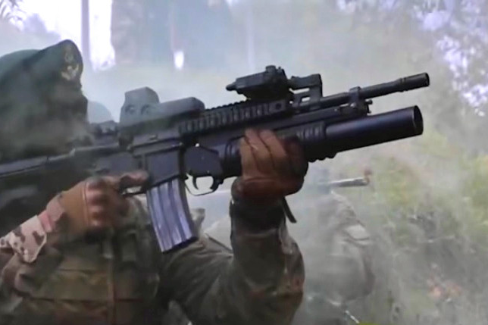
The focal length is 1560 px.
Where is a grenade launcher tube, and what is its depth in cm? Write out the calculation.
Position in the image: (339, 135)
Endpoints: (221, 159), (423, 119)
Span in the image = sqrt((423 - 221)**2 + (159 - 119)**2) = 206 px
Actual span ~ 31.6 cm
Depth = focal length * actual span / span in the image = 1560 * 31.6 / 206 = 239.3 cm
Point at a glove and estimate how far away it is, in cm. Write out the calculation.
Position in the image: (94, 203)
Endpoints: (55, 221), (147, 179)
Span in the image = sqrt((147 - 55)**2 + (221 - 179)**2) = 101 px
Actual span ~ 16.2 cm
Depth = focal length * actual span / span in the image = 1560 * 16.2 / 101 = 250.2 cm
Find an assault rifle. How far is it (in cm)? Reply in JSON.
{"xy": [198, 143], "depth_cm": 259.0}
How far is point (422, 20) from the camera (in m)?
3.669
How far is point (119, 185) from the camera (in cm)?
253.6
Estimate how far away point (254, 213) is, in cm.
253.8
